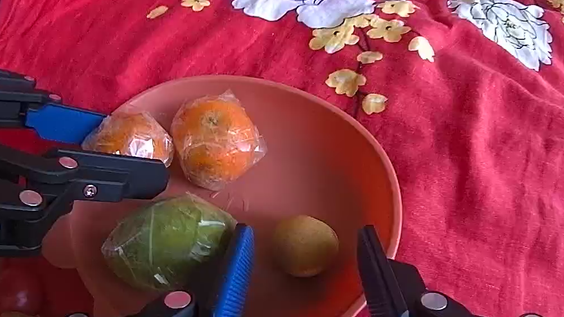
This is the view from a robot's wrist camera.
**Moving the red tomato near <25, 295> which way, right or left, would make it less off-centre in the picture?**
right

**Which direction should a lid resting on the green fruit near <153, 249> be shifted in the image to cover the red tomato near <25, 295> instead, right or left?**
left

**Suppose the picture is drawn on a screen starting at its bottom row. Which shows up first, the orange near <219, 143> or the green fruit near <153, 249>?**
the green fruit

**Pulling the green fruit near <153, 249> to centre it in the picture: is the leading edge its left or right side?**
right

